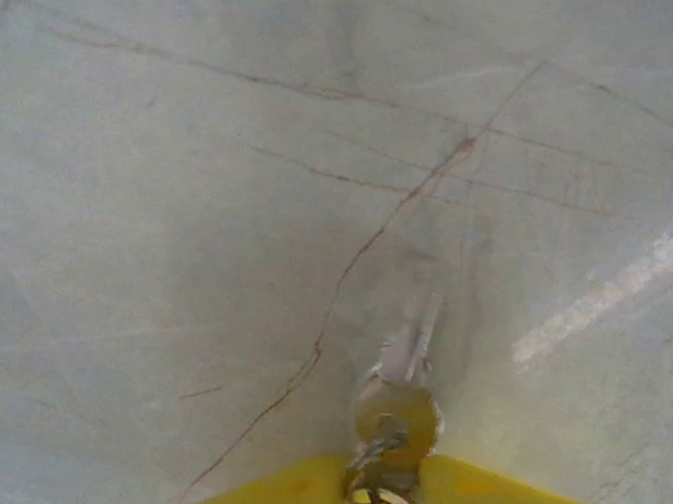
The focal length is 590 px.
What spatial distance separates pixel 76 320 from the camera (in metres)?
0.084

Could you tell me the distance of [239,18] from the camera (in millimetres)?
72

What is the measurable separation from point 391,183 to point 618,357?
0.045 m

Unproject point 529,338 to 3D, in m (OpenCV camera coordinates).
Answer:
(0.029, 0.013, 0.085)

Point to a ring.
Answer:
(373,479)

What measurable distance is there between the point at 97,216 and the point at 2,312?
0.067ft

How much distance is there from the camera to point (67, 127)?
7.6 centimetres

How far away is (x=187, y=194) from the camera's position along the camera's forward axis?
79 mm

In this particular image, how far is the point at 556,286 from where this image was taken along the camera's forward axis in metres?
0.083

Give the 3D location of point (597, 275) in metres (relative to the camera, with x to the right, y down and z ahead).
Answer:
(0.038, 0.003, 0.082)

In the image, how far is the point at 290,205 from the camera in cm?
7.9

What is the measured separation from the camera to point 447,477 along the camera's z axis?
0.079 metres

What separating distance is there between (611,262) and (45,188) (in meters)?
0.078

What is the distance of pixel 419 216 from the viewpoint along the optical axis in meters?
0.079
